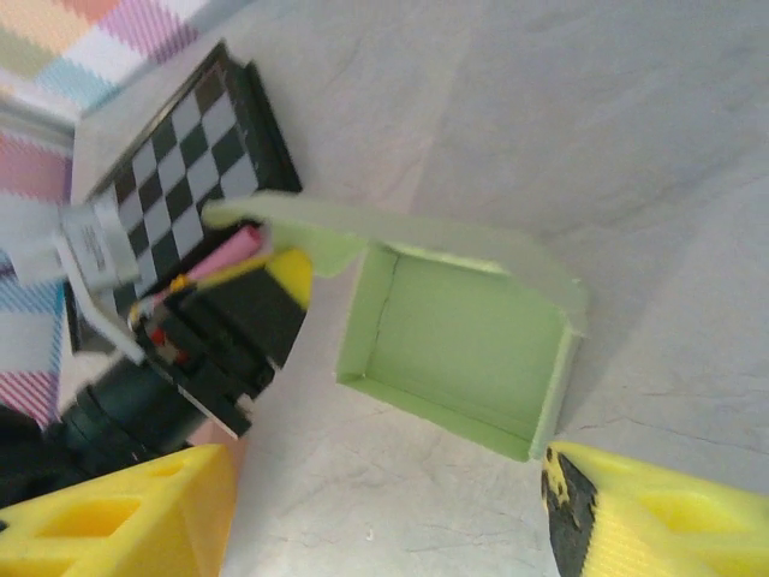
Q: Check the distance from my fingertips to the paper box at 465,323. Round it.
A: Roughly 25 cm.
